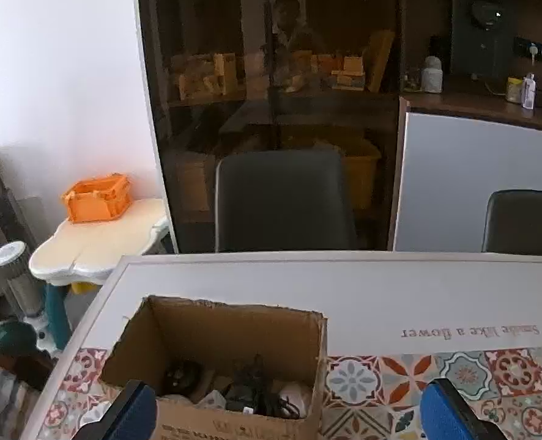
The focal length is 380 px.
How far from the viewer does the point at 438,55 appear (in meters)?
1.300

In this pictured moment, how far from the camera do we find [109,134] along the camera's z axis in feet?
5.403

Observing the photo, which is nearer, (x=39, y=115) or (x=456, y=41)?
(x=456, y=41)

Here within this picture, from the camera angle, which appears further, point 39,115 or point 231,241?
point 39,115

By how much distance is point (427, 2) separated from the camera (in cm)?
122.8

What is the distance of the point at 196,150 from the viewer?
138.8 centimetres

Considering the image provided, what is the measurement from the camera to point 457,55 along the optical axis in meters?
1.249

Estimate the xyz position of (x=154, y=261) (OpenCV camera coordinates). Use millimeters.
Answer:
(-263, 87, 821)

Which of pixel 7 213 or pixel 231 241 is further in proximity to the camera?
pixel 7 213

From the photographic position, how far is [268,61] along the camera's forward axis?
1.203m

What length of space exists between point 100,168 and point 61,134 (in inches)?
11.20

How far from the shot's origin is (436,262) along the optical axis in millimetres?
749

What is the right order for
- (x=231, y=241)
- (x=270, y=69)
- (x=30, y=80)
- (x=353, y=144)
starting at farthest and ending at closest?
(x=30, y=80)
(x=353, y=144)
(x=270, y=69)
(x=231, y=241)

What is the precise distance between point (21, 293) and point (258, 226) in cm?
119.9

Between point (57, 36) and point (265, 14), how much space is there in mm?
1052

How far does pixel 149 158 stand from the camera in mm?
1688

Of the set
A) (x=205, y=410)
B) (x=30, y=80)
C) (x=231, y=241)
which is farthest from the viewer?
(x=30, y=80)

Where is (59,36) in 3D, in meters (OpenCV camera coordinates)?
(-0.995, -0.912, 1.438)

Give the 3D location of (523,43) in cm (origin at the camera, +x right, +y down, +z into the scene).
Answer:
(102.4, -79.6, 119.7)

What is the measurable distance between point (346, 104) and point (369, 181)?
0.302 m

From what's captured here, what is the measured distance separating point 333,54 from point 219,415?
1289mm

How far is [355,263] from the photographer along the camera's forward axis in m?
0.760

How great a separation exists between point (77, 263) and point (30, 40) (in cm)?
117.9
